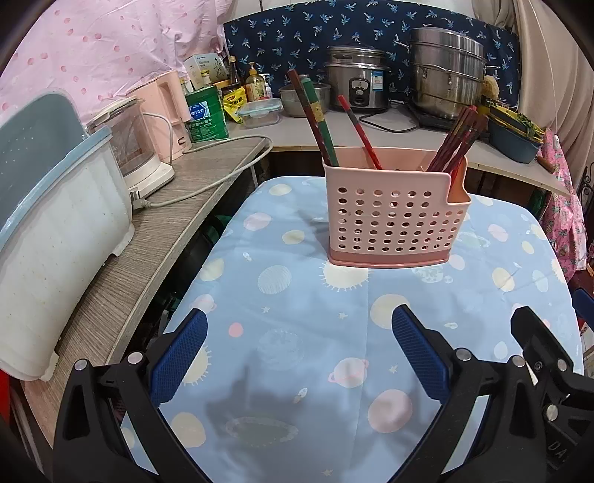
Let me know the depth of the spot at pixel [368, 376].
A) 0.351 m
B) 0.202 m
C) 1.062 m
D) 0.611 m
B
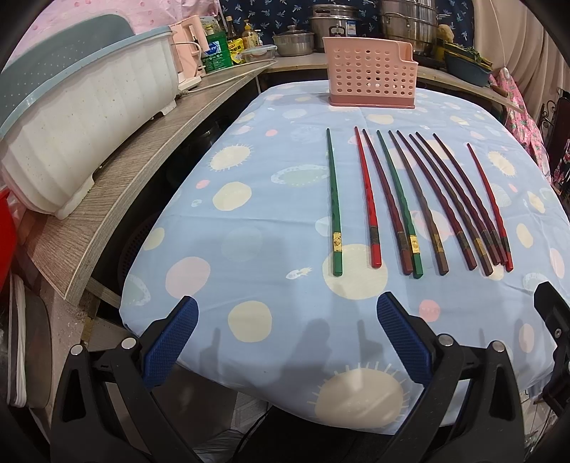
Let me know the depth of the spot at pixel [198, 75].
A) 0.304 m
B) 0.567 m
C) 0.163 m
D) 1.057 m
B
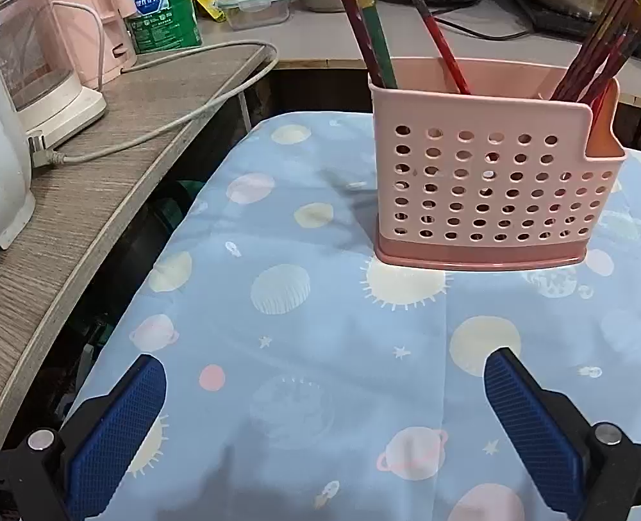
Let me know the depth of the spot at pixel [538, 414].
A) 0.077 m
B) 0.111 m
A
